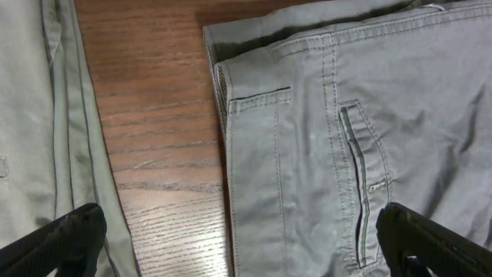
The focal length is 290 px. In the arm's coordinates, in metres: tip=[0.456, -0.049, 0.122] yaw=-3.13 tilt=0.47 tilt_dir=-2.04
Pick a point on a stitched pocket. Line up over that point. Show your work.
Stitched pocket: at (367, 151)
Spot straight below the gripper: (202, 153)
Error right in the picture ≈ 0.124 m
Error up in the picture ≈ 0.002 m
Picture right, in the arm's axes = (cos(yaw), sin(yaw)) = (cos(-3.13), sin(-3.13)) = (-1.000, -0.012)
Picture up, in the arm's axes = (-sin(yaw), cos(yaw)) = (0.012, -1.000)
Move = error right · picture right + error up · picture up = 0.124 · (-1.000, -0.012) + 0.002 · (0.012, -1.000) = (-0.124, -0.003) m
Target = tip + move = (0.456, -0.049) + (-0.124, -0.003) = (0.332, -0.052) m
Distance to move = √((-0.124)² + (-0.003)²) = 0.124 m
Already lined up (within 0.02 m)? 0.124 ≥ 0.02, so no
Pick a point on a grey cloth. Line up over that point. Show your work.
Grey cloth: at (371, 84)
Spot straight below the gripper: (202, 153)
Error right in the picture ≈ 0.128 m
Error up in the picture ≈ 0.054 m
Picture right, in the arm's axes = (cos(yaw), sin(yaw)) = (cos(-3.13), sin(-3.13)) = (-1.000, -0.012)
Picture up, in the arm's axes = (-sin(yaw), cos(yaw)) = (0.012, -1.000)
Move = error right · picture right + error up · picture up = 0.128 · (-1.000, -0.012) + 0.054 · (0.012, -1.000) = (-0.127, -0.056) m
Target = tip + move = (0.456, -0.049) + (-0.127, -0.056) = (0.329, -0.105) m
Distance to move = √((-0.127)² + (-0.056)²) = 0.139 m
Already lined up (within 0.02 m)? 0.139 ≥ 0.02, so no
